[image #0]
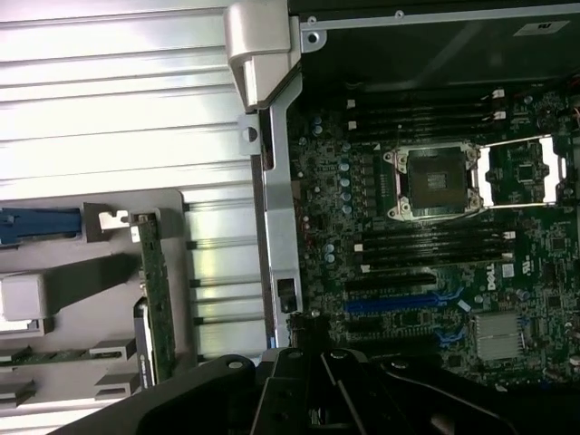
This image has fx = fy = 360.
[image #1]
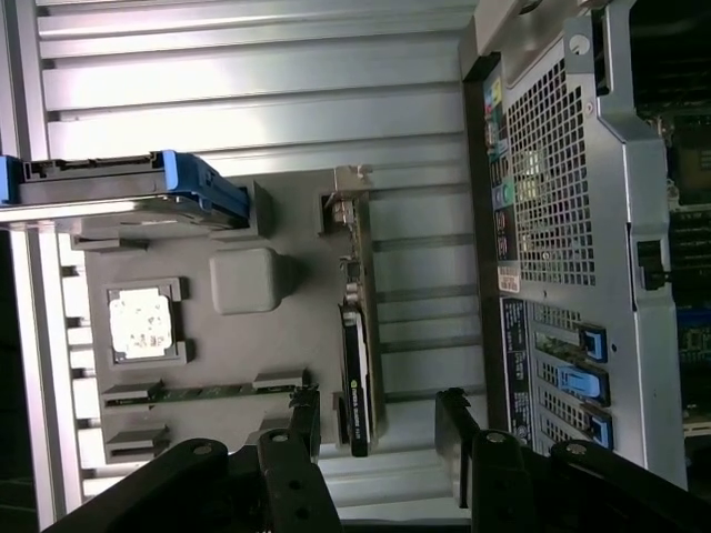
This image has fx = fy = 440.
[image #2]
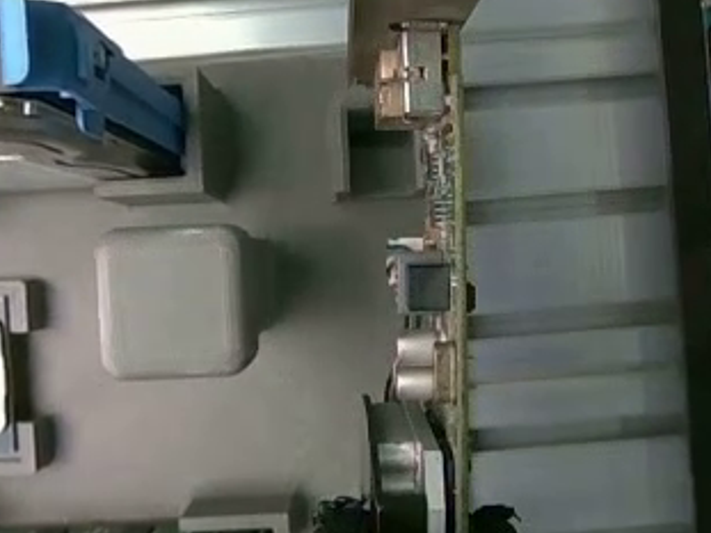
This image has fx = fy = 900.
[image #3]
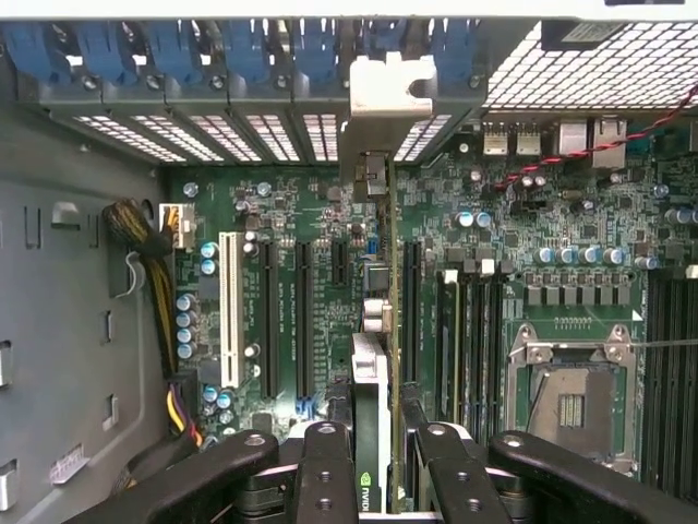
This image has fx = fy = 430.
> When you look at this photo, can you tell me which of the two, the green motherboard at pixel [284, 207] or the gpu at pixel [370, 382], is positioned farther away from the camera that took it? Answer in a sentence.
Looking at the green motherboard at pixel [284, 207] and the gpu at pixel [370, 382], the one further back is the green motherboard.
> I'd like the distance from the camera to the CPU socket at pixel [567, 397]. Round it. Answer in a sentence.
The distance between the lens and the CPU socket at pixel [567, 397] is 25cm.
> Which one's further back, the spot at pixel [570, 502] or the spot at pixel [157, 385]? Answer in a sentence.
Of the spot at pixel [570, 502] and the spot at pixel [157, 385], the one with the larger depth is the spot at pixel [157, 385].
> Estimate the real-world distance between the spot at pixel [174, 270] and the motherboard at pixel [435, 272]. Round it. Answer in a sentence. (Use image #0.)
The estimated distance from the motherboard at pixel [435, 272] to the spot at pixel [174, 270] is 26cm.
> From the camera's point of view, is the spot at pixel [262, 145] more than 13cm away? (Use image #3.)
yep
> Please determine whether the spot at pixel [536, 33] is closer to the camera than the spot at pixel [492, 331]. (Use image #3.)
yep
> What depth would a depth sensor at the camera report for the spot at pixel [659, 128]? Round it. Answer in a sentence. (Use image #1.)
The range from the camera to the spot at pixel [659, 128] is 32cm.
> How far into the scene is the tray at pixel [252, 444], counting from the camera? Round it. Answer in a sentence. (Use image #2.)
The image puts the tray at pixel [252, 444] at a depth of 31cm.
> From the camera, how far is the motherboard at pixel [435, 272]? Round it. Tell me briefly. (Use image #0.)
The scene depth at the motherboard at pixel [435, 272] is 35cm.
